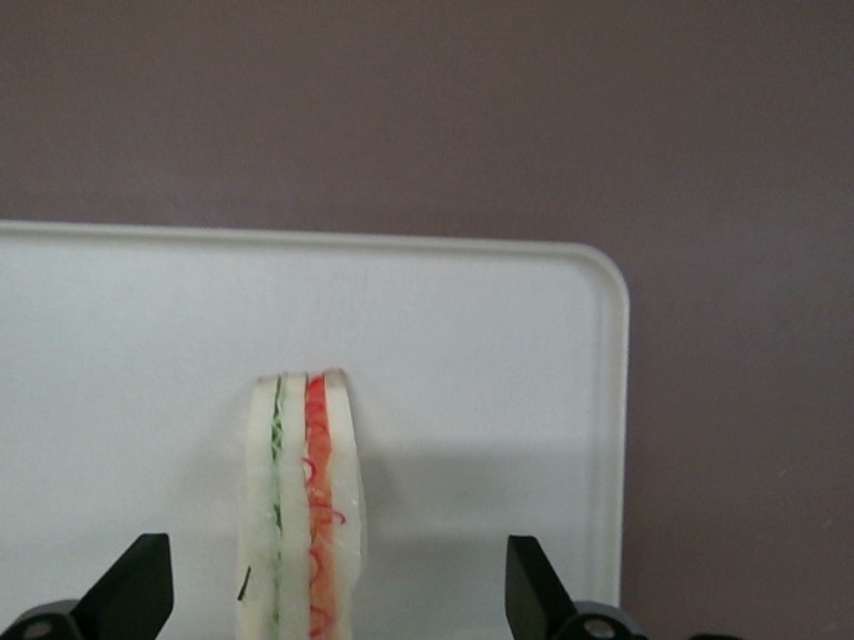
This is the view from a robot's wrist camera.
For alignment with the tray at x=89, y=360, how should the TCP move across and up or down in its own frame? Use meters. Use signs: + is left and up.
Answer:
(+0.139, +0.031)
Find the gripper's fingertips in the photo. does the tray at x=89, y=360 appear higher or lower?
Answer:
higher
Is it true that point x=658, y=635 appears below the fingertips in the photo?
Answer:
yes
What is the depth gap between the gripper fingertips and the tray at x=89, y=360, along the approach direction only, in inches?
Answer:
5.3
